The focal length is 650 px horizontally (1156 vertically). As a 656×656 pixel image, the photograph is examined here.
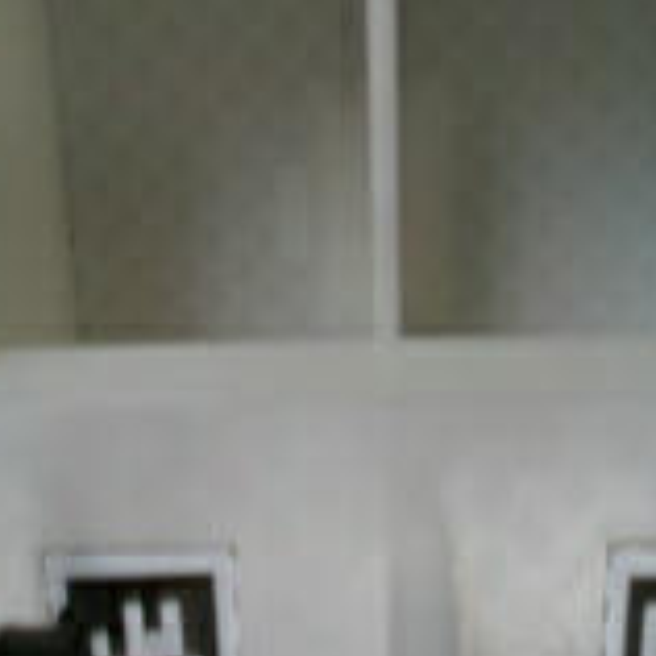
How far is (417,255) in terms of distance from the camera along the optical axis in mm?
135

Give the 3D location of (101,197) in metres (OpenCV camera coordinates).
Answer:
(-0.046, -0.015, 0.138)

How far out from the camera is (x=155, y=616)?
0.251ft

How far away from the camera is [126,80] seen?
13.3 cm

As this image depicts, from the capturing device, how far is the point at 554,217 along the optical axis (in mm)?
132

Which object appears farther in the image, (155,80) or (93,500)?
(155,80)

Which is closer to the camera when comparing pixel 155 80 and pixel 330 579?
pixel 330 579

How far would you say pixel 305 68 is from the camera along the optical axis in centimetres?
13.0

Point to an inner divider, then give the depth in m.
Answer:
(379, 110), 0.128 m

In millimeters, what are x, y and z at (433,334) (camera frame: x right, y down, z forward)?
(23, 1, 139)

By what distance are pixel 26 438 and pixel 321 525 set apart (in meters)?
0.034

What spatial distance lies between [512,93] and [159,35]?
2.74 inches

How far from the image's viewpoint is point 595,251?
0.435 feet

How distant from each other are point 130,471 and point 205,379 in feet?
0.042

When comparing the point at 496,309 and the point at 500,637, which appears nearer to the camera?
the point at 500,637

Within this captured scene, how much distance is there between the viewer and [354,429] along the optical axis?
0.082m

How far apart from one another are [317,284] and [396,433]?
2.46 inches

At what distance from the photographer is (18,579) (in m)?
0.077
